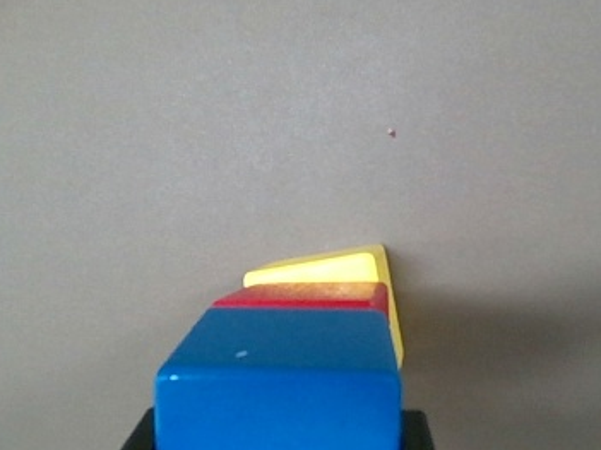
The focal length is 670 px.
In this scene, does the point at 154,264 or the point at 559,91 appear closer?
the point at 559,91

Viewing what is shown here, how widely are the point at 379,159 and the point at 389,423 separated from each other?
169 mm

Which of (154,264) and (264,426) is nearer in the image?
(264,426)

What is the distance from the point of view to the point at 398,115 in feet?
0.92

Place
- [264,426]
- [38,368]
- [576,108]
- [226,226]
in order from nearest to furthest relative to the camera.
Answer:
1. [264,426]
2. [576,108]
3. [226,226]
4. [38,368]

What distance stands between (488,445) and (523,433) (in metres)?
0.01

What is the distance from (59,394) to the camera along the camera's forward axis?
0.32m

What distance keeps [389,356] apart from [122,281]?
0.650 feet

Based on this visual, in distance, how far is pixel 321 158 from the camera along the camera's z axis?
289 mm

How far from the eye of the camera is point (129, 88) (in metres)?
0.30

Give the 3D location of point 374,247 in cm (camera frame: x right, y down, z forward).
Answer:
(3.2, 0.9, 28.3)

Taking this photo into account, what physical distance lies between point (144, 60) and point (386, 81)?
4.35 inches

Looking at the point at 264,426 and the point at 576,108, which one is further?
the point at 576,108

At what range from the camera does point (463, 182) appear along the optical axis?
277 millimetres

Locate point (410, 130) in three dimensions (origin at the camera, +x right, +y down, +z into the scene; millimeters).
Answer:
(47, -40, 281)

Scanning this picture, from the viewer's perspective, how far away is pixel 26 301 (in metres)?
0.32

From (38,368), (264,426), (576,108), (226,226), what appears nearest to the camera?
(264,426)

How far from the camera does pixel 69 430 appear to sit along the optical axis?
0.32m

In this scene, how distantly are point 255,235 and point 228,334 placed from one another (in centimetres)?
14.3

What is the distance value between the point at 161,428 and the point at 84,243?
0.20 m

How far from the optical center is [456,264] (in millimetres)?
280

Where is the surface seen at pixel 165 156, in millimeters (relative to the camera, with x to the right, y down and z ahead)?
(-61, -31, 303)

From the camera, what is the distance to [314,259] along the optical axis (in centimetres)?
28.2
